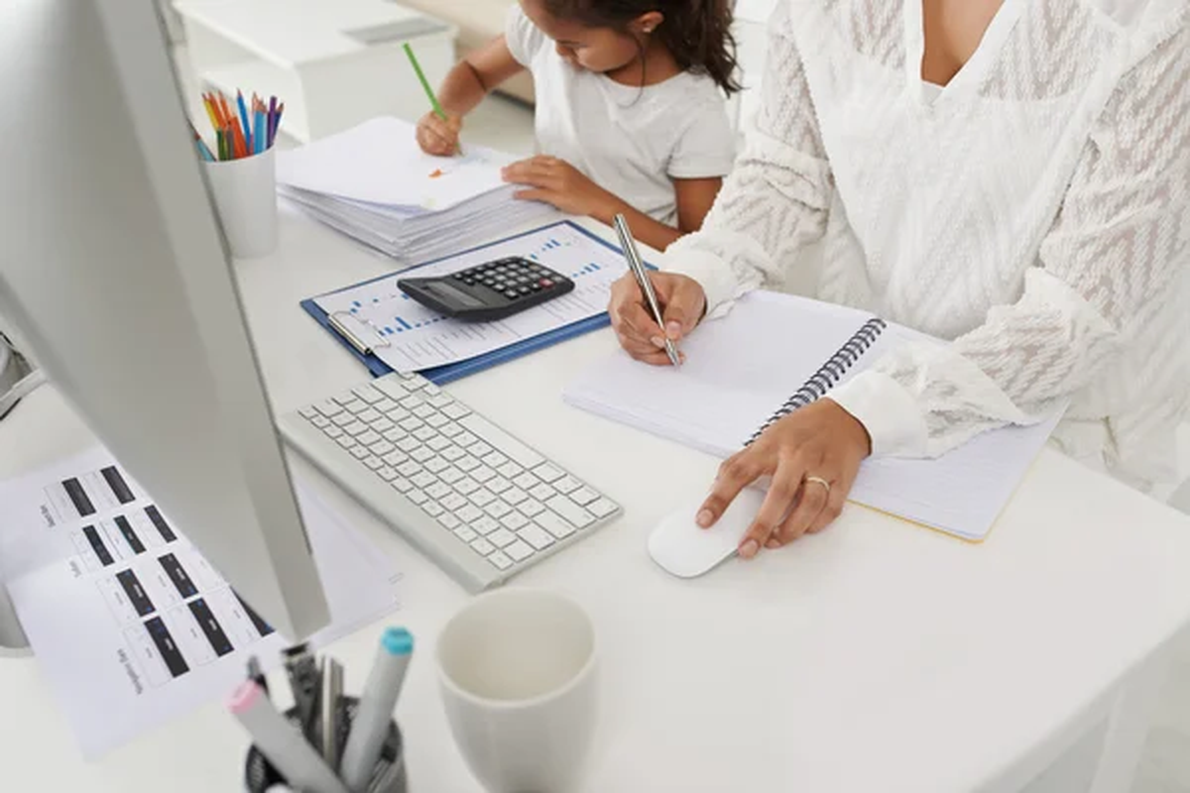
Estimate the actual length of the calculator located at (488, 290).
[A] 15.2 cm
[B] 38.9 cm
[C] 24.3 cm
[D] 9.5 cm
[A] 15.2 cm
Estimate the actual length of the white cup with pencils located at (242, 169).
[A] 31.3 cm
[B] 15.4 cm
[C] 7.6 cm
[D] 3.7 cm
[B] 15.4 cm
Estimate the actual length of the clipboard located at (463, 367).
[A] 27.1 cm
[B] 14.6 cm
[A] 27.1 cm
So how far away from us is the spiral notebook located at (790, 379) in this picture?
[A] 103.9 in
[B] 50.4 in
[B] 50.4 in
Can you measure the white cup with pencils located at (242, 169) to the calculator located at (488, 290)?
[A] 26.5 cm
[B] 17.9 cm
[A] 26.5 cm
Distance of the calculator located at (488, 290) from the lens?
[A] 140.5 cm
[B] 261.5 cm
[A] 140.5 cm
